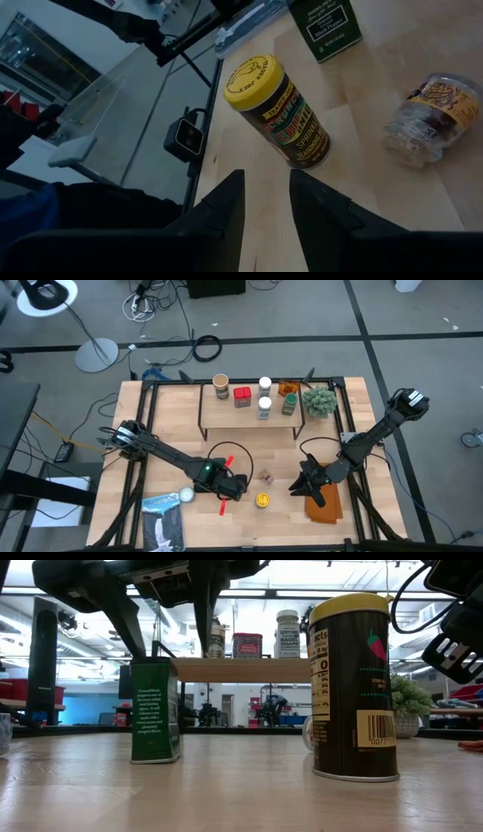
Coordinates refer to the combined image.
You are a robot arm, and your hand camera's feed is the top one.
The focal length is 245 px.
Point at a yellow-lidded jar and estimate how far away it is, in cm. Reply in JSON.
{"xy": [275, 102], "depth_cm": 18.1}
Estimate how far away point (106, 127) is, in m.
3.515
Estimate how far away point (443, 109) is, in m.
0.156
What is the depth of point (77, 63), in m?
4.273
